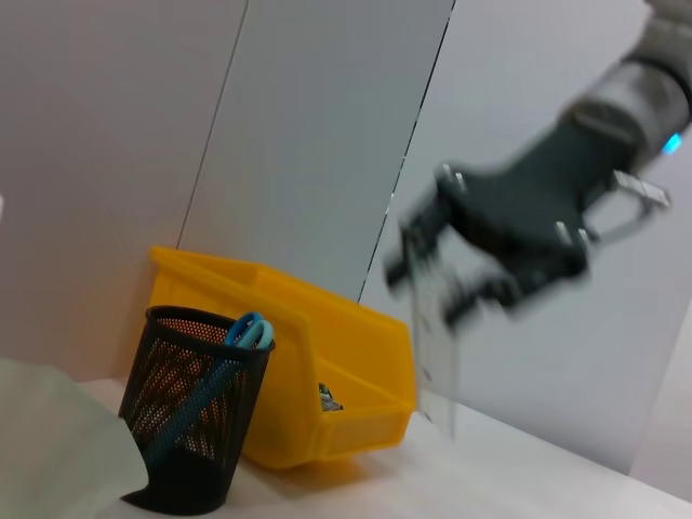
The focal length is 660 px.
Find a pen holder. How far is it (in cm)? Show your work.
Pixel: (184, 361)
Edges: (124, 396), (246, 429)
Size in pixels = √((246 − 124)² + (429 − 396)²) = 126 px
Physical size ≈ 7.6 cm
Depth = focal length × physical size ÷ size in pixels = 660 × 7.6 ÷ 126 = 39.8 cm
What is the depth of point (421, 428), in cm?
71.2
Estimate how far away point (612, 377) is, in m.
0.81
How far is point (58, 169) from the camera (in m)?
0.47
